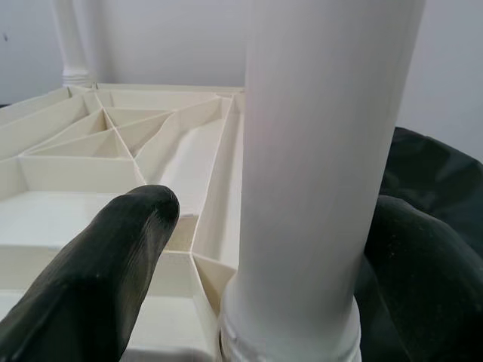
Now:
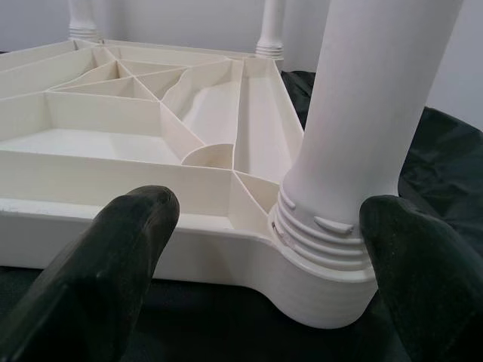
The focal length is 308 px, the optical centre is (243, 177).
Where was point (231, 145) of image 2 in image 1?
[196, 217]
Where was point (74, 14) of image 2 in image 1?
[67, 61]
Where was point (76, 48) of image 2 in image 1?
[70, 95]
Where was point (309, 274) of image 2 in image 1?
out of view
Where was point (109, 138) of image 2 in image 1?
[84, 199]
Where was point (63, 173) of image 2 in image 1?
[9, 264]
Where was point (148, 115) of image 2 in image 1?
[123, 174]
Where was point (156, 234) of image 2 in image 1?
on the gripper
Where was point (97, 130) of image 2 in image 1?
[73, 190]
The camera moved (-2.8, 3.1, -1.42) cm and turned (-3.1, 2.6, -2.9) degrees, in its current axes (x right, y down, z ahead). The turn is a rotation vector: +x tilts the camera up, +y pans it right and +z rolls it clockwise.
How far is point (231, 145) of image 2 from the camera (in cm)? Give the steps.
Same point in image 1: (196, 217)
Lens distortion: small
Without the rotation = (196, 217) rotated by (3.1, -2.6, 2.9) degrees = (180, 198)
Parallax in y = 198 - 145 = 53 px
Pixels from centre = 198 - 177 = 21 px
Depth = (focal length * move down - pixels from centre * move ahead) / parallax = (308 * 3.1 - 21 * (-1.42)) / 53 = (954.8 - (-29.82)) / 53 = 984.62 / 53 = 18.6 cm
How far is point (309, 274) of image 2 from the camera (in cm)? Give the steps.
Same point in image 1: out of view, so can't triangulate
Estimated depth ≈ 11.0 cm
